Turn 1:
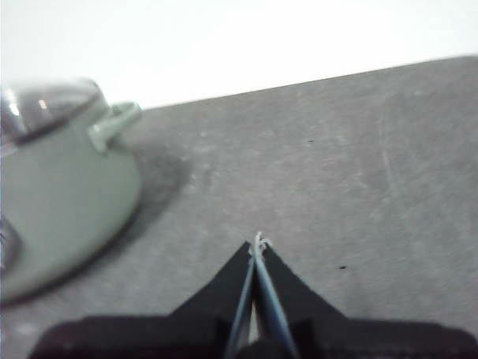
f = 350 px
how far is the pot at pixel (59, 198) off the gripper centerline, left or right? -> left 6.6 inches
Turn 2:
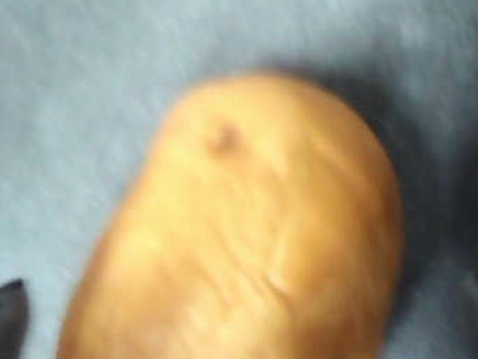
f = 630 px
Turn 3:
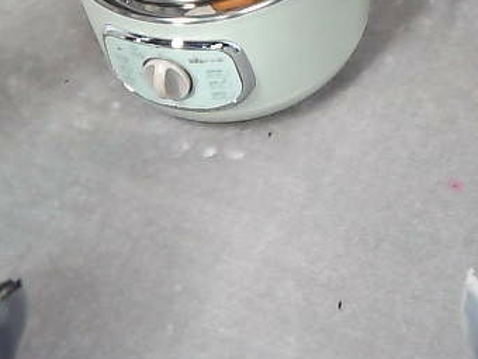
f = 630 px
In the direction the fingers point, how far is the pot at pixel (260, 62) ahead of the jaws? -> around 14.2 inches
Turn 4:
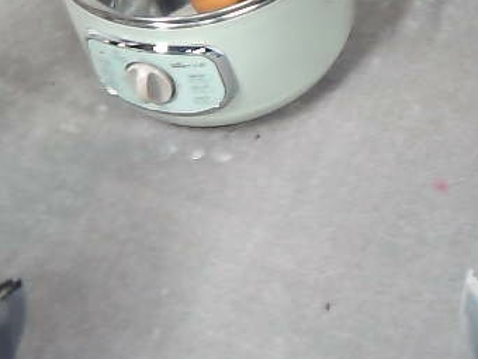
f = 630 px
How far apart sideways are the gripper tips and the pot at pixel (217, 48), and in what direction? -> left 1.1 inches
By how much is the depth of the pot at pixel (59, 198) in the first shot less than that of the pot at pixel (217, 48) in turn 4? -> 6.3 inches
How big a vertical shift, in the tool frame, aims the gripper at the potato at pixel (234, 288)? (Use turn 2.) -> up 0.7 inches
